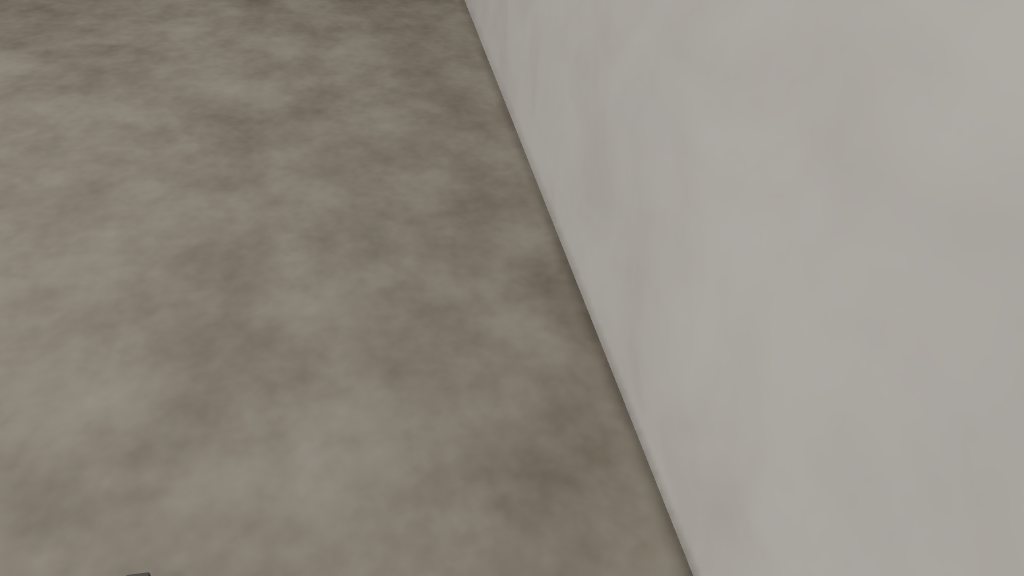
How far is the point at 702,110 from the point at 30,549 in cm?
147.7

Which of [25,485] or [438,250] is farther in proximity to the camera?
[438,250]

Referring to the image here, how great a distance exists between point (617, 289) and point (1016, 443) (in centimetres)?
107.2

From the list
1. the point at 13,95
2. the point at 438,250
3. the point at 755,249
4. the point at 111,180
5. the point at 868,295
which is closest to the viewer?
the point at 868,295

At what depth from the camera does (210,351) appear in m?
1.70

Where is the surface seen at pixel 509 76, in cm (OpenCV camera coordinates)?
(-1.0, -85.9, 278.6)

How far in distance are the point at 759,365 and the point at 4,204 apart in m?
2.20

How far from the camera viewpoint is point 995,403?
26.16 inches

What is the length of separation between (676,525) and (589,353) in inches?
20.34

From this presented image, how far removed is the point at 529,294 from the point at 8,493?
1272mm

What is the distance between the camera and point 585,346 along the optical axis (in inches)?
71.70

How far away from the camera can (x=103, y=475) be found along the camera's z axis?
1.41 metres

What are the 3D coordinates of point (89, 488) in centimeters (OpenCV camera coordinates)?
(-85.6, 40.6, 138.9)

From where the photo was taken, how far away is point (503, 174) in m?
2.45

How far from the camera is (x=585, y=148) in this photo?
6.131 feet

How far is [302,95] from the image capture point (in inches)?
109.98

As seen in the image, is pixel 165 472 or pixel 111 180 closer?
pixel 165 472

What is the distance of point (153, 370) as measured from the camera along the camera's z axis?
163.6 centimetres

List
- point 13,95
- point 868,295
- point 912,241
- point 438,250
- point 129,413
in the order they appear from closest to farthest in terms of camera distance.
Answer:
point 912,241
point 868,295
point 129,413
point 438,250
point 13,95

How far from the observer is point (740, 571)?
1.17 metres

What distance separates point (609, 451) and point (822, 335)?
745mm

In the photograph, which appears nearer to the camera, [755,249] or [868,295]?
[868,295]

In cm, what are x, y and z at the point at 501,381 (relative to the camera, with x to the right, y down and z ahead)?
(-2.6, 23.2, 170.2)
